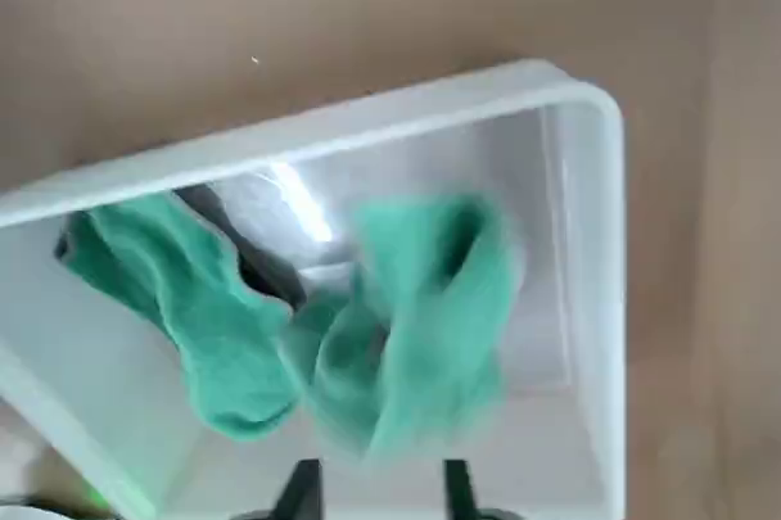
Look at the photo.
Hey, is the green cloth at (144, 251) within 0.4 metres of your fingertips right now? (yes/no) yes
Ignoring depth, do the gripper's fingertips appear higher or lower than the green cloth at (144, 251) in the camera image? lower
